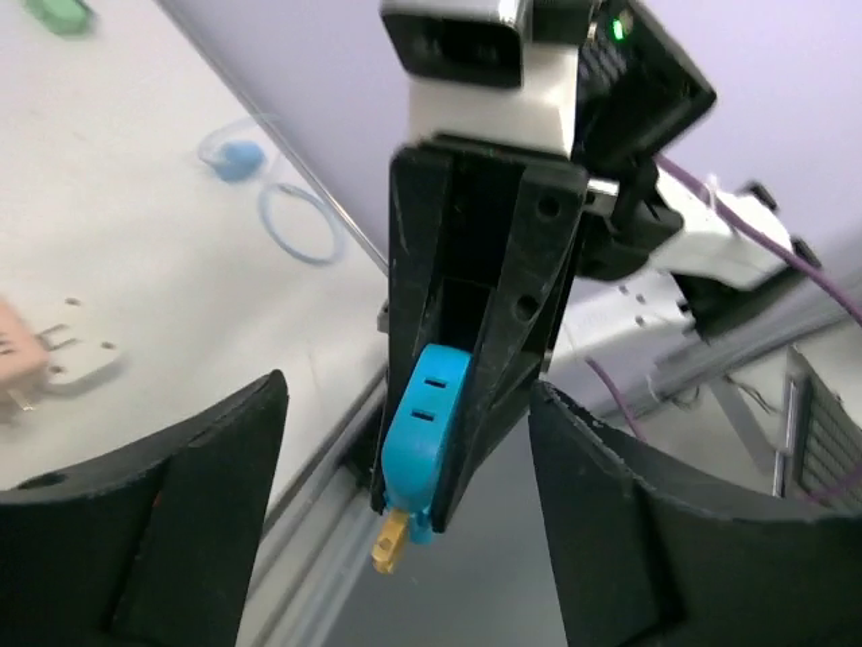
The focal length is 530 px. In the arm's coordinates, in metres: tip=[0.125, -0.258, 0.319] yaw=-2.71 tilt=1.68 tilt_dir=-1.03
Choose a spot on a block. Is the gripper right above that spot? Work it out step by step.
Block: pixel (428, 425)
Spot straight below the gripper: (37, 644)
Gap right in the image: about 0.022 m
Gap up in the image: about 0.007 m
Image right, in the arm's axes = (cos(yaw), sin(yaw)) = (cos(-2.71), sin(-2.71)) = (-0.908, -0.418)
Image up, in the arm's axes = (-sin(yaw), cos(yaw)) = (0.418, -0.908)
Move = gap right * image right + gap up * image up = 0.022 * (-0.908, -0.418) + 0.007 * (0.418, -0.908) = (-0.017, -0.016) m
Target = tip + move = (0.125, -0.258) + (-0.017, -0.016) = (0.108, -0.274) m
Distance to move = sqrt((-0.017)^2 + (-0.016)^2) = 0.023 m
Lined up (within 0.02 m)? 0.023 >= 0.02, so no
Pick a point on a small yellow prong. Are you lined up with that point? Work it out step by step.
Small yellow prong: pixel (392, 541)
Spot straight below the gripper: (37, 644)
Gap right in the image: about 0.035 m
Gap up in the image: about -0.017 m (as if seen from straight overhead; perspective puts the point's pixel above the landing spot)
Image right, in the arm's axes = (cos(yaw), sin(yaw)) = (cos(-2.71), sin(-2.71)) = (-0.908, -0.418)
Image up, in the arm's axes = (-sin(yaw), cos(yaw)) = (0.418, -0.908)
Move = gap right * image right + gap up * image up = 0.035 * (-0.908, -0.418) + (-0.017) * (0.418, -0.908) = (-0.039, 0.001) m
Target = tip + move = (0.125, -0.258) + (-0.039, 0.001) = (0.086, -0.257) m
Distance to move = sqrt((-0.039)^2 + 0.001^2) = 0.039 m
Lined up (within 0.02 m)? 0.039 >= 0.02, so no
